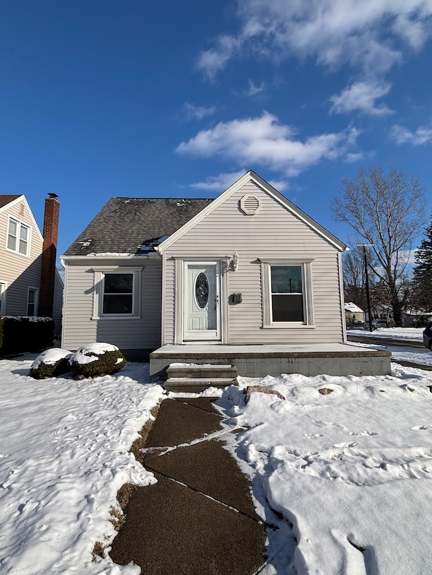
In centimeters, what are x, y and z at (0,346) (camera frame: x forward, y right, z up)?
(1088, -754, -205)

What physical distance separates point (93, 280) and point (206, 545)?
884 cm

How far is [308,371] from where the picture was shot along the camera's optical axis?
22.7 feet

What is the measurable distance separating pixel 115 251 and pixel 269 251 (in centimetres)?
491

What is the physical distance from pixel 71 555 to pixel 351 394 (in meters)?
4.85

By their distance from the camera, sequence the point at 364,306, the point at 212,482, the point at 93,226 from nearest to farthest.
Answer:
the point at 212,482 → the point at 93,226 → the point at 364,306

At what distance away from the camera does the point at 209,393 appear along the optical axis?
586 centimetres

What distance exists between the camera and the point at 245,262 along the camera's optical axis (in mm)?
8828

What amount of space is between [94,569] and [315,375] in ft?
19.2

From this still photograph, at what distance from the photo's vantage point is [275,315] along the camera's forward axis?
880cm

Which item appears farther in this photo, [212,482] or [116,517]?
[212,482]

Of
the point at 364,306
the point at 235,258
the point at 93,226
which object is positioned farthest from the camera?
the point at 364,306

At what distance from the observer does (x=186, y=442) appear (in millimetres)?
3822

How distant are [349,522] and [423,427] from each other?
99.1 inches

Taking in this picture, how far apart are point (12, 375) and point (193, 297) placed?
4.95 m

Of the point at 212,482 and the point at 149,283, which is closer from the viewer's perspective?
the point at 212,482

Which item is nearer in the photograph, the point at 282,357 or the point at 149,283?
the point at 282,357

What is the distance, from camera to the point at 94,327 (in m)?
9.68

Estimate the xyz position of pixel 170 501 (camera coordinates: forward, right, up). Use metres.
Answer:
(2.62, -0.38, -1.80)

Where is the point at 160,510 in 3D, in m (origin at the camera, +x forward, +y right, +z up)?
(2.49, -0.44, -1.79)

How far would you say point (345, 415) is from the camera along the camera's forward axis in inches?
177

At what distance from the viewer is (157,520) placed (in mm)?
2367

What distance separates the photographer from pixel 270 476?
288 cm
